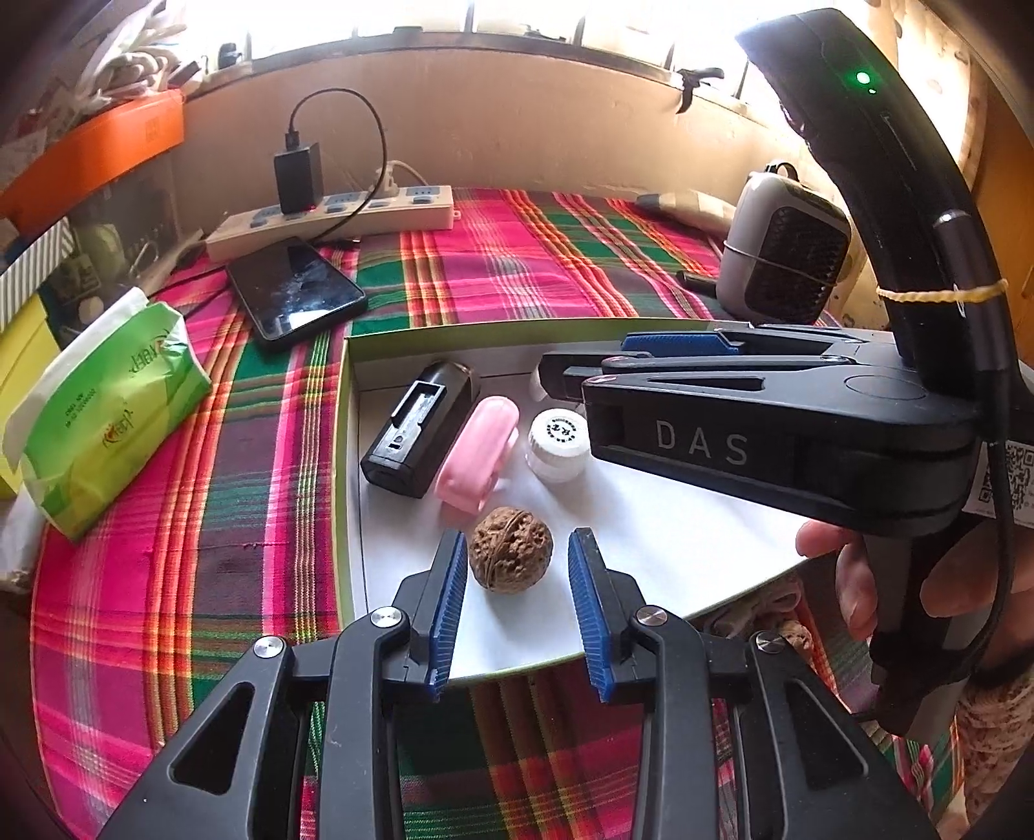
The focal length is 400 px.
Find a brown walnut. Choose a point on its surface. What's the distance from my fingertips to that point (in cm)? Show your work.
Where the fingertips would meet: at (515, 543), depth: about 13.1 cm
Brown walnut: at (511, 559), depth: about 12.5 cm
Forward = object depth - fingertip depth = 12.5 - 13.1 = -0.6 cm
Right of the fingertips: about -0.1 cm
Down from the fingertips: about 0.4 cm
Total distance = sqrt(forward^2 + right^2 + down^2) = sqrt((-0.6)^2 + (-0.1)^2 + 0.4^2) = 0.7 cm
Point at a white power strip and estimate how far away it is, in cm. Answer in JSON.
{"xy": [377, 221], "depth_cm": 30.8}
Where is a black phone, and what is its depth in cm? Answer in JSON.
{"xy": [295, 294], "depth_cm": 23.1}
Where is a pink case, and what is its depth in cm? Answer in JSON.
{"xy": [479, 453], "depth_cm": 14.8}
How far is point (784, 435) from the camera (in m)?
0.053
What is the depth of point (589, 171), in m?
0.460
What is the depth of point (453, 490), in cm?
14.3
